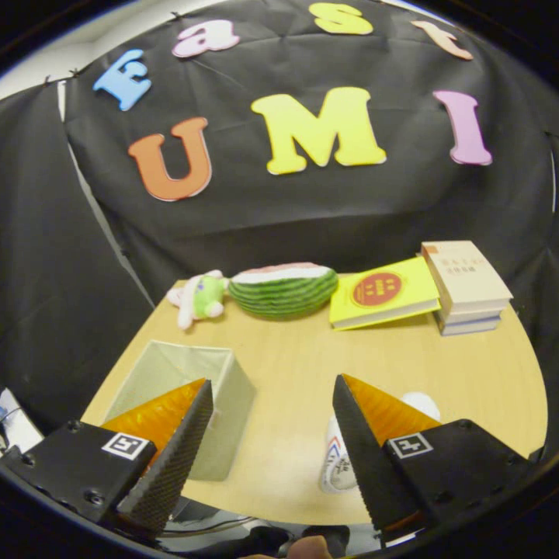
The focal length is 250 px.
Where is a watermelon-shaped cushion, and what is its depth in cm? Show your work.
Position in the image: (278, 292)
Endpoints: (234, 298), (337, 284)
Apparent span = √((337 - 234)² + (298 - 284)²) = 104 px
True span ≈ 27.4 cm
Depth = focal length × true span / apparent span = 250 × 27.4 / 104 = 65.9 cm
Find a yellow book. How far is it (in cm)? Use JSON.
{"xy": [388, 293], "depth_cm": 55.5}
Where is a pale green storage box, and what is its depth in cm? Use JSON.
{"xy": [171, 366], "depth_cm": 48.6}
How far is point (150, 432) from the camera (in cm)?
8.0
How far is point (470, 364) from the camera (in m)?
0.395
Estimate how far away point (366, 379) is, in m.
0.461
